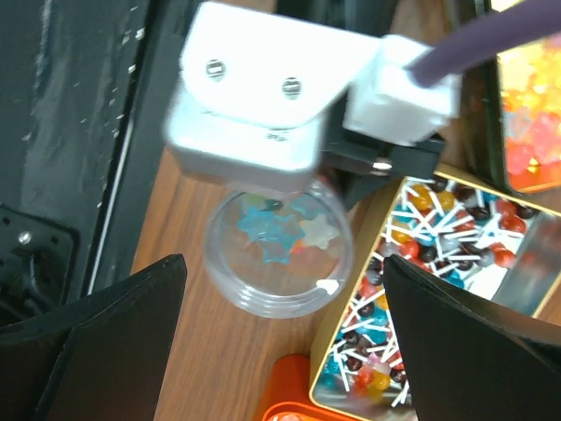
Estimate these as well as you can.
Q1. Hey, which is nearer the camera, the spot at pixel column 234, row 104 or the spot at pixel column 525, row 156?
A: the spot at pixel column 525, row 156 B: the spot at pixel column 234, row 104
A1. B

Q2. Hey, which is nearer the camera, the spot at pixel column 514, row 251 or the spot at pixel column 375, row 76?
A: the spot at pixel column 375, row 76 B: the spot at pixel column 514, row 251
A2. A

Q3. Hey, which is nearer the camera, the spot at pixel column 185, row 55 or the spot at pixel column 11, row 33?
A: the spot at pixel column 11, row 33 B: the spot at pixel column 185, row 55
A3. B

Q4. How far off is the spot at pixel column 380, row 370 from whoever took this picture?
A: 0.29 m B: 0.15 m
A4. A

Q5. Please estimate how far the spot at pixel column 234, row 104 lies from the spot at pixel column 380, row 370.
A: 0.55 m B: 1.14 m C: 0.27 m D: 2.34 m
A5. C

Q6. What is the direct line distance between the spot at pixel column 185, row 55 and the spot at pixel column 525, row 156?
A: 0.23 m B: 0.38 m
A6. A

